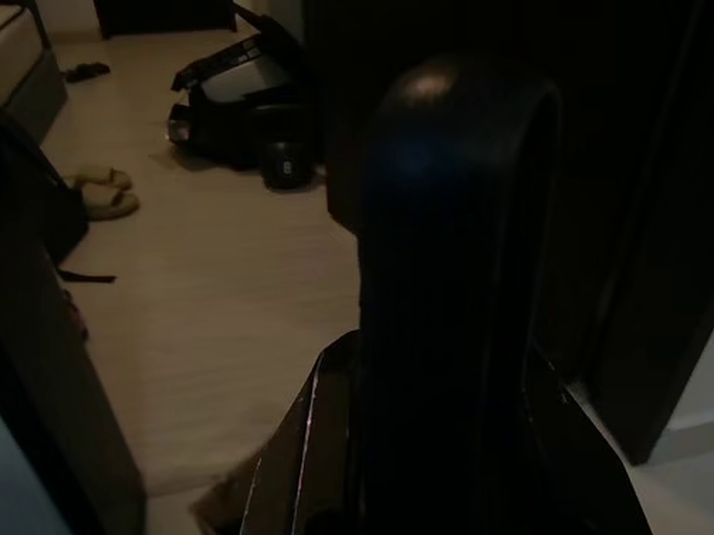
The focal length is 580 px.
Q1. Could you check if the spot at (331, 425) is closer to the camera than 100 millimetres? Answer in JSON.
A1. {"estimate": true}

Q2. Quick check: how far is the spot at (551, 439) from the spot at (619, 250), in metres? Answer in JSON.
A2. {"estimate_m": 0.791}

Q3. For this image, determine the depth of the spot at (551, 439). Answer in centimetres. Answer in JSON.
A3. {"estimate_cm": 7.1}

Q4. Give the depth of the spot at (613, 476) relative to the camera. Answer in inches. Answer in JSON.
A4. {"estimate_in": 2.9}

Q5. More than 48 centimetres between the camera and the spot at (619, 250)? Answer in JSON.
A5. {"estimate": true}

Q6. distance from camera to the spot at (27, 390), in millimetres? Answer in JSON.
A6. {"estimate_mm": 501}

